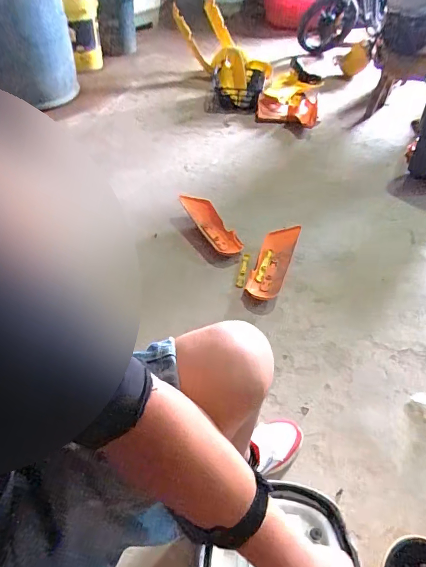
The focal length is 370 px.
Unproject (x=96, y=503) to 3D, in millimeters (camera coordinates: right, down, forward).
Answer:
(-117, 220, 353)

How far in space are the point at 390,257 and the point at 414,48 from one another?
1.217 m

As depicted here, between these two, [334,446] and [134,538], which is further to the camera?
[334,446]

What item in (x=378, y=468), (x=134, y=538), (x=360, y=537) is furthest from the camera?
(x=378, y=468)

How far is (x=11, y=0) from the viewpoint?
6.148 feet

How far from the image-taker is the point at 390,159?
167.8cm

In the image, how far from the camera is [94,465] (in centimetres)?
35.2

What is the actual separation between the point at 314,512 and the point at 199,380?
46.9 cm

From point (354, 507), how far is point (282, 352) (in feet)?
1.315

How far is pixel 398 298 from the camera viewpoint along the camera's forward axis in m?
1.196

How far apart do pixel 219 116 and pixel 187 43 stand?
0.604 m

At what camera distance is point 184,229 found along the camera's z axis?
1.353m

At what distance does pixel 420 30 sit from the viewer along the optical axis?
181.4cm

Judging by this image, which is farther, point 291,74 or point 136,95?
point 291,74

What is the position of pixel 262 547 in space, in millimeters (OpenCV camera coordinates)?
(47, 251, 332)

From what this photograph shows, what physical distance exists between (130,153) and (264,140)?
0.586 metres

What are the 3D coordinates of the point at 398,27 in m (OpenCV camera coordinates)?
(0.850, -1.170, 1.842)

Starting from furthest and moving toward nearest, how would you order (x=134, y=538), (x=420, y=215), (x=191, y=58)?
(x=191, y=58), (x=420, y=215), (x=134, y=538)

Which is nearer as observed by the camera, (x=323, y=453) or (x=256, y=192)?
(x=323, y=453)

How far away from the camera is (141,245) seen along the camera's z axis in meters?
1.329

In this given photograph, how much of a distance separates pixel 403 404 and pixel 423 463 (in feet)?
0.463

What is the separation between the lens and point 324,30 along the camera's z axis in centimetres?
239.1

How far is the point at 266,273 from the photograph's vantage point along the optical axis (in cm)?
122.3
